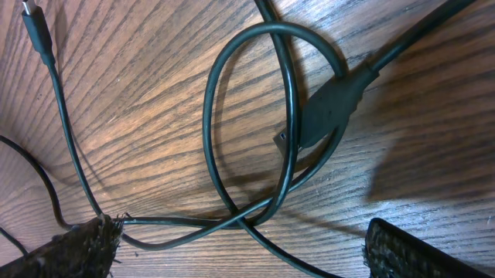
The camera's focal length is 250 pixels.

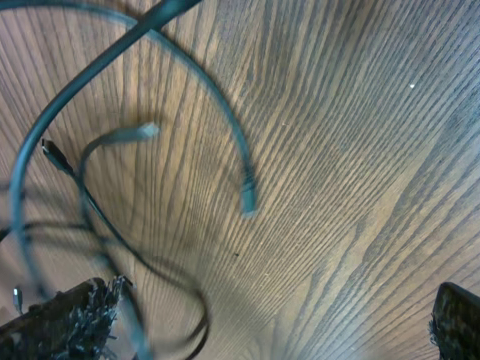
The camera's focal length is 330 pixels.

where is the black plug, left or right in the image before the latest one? left
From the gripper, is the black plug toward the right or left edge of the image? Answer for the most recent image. left
